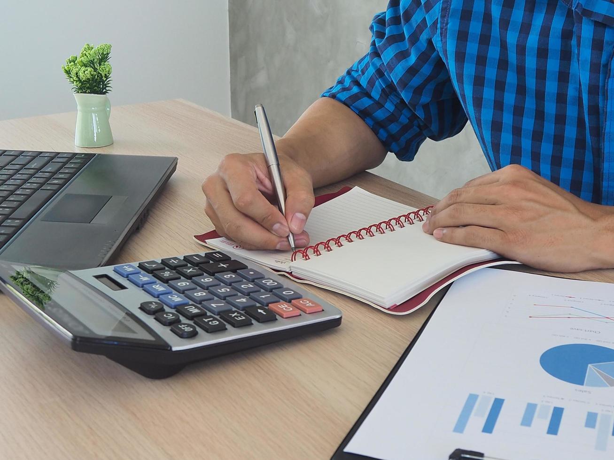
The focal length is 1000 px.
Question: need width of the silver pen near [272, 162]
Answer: 10 millimetres

